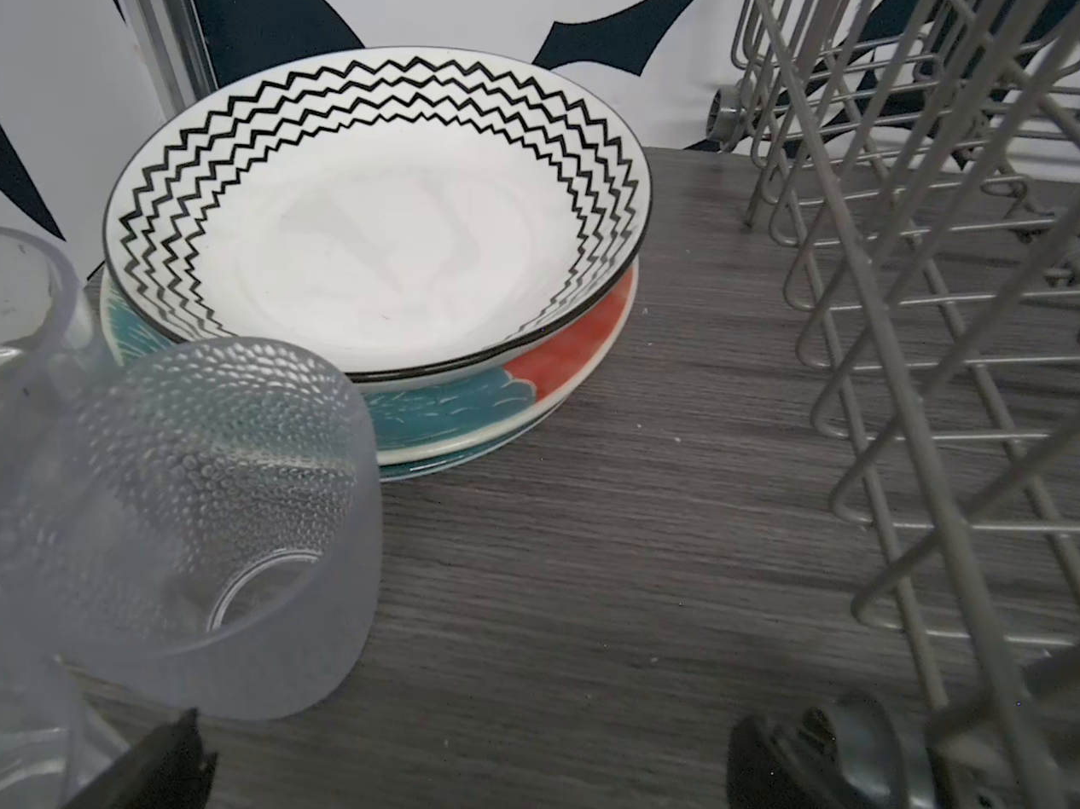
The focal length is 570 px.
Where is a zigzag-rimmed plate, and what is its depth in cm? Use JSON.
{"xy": [386, 207], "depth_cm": 26.8}
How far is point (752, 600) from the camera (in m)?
0.180
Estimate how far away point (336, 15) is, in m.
0.365
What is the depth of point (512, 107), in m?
0.272
